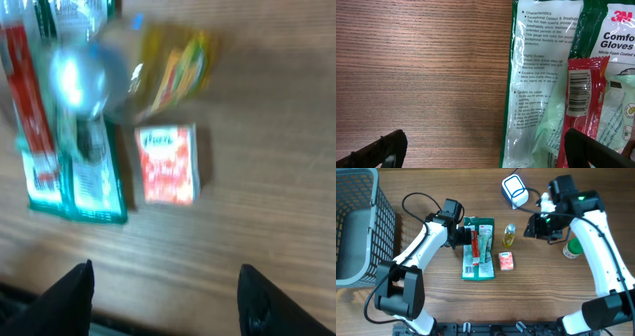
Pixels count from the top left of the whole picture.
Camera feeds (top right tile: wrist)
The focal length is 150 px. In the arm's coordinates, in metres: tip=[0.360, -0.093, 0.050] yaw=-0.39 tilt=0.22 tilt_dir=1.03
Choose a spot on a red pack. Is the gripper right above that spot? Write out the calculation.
Red pack: at (578, 123)
Spot straight below the gripper: (483, 103)
Gap right in the image: about 0.066 m
Gap up in the image: about 0.005 m, after correcting for the viewing angle (in raw pixels, the point is below the landing spot)
Image right, in the arm's axes = (cos(yaw), sin(yaw)) = (cos(-0.39), sin(-0.39)) = (0.925, -0.380)
Image up, in the arm's axes = (-sin(yaw), cos(yaw)) = (0.380, 0.925)
Move = gap right * image right + gap up * image up = 0.066 * (0.925, -0.380) + 0.005 * (0.380, 0.925) = (0.063, -0.020) m
Target = tip + move = (0.360, -0.093) + (0.063, -0.020) = (0.423, -0.113) m
Length of the move = sqrt(0.063^2 + (-0.020)^2) = 0.066 m
Lined up (within 0.02 m)? 0.066 >= 0.02, so no
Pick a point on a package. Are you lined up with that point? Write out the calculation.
Package: at (546, 84)
Spot straight below the gripper: (483, 103)
Gap right in the image: about 0.057 m
Gap up in the image: about 0.024 m
Image right, in the arm's axes = (cos(yaw), sin(yaw)) = (cos(-0.39), sin(-0.39)) = (0.925, -0.380)
Image up, in the arm's axes = (-sin(yaw), cos(yaw)) = (0.380, 0.925)
Move = gap right * image right + gap up * image up = 0.057 * (0.925, -0.380) + 0.024 * (0.380, 0.925) = (0.062, 0.001) m
Target = tip + move = (0.360, -0.093) + (0.062, 0.001) = (0.422, -0.092) m
Length of the move = sqrt(0.062^2 + 0.001^2) = 0.062 m
Lined up (within 0.02 m)? 0.062 >= 0.02, so no
